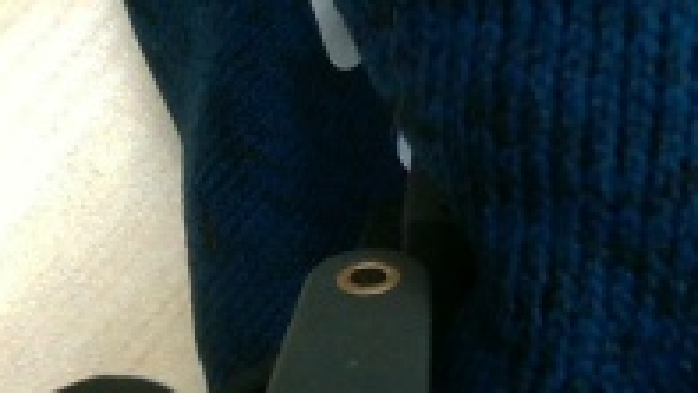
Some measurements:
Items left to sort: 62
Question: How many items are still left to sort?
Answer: There are 62 items left to sort.

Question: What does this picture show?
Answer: It shows a close-up of dark blue ribbed knitted fabric beside a pale surface, with a dark gripper part at the bottom.

Question: Depth reading at the point at x=23, y=157?
Answer: The point at x=23, y=157 sits about 146 millimetres away.

Question: Say the depth of the point located at x=575, y=40.
Answer: Estimated at 61 millimetres.

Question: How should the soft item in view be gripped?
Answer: Gently, by a fold, without snagging it.

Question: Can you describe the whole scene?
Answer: Dark blue knitted material fills most of the view, with clear ribbing on the right and a shadowed section to the left of it. A pale, light-coloured surface shows along the left side. At the bottom is a dark grey rounded piece with a copper-coloured ring around a hole, and small whitish bits show between the folds.

Question: I need the actual distance from the point at x=696, y=189 to the point located at x=575, y=40, not the on-screen one.
Answer: Around 16 millimetres.

